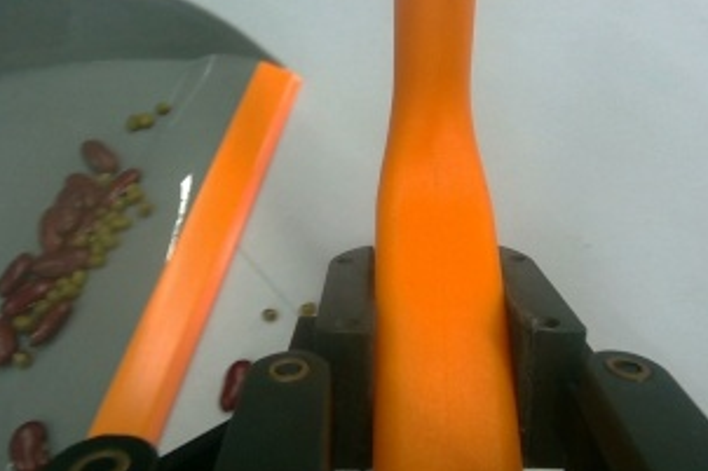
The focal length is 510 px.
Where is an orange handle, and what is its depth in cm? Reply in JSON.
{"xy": [448, 467], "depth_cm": 7.2}
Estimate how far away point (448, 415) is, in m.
0.076
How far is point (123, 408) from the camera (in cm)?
14.2
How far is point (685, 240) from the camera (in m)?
0.173
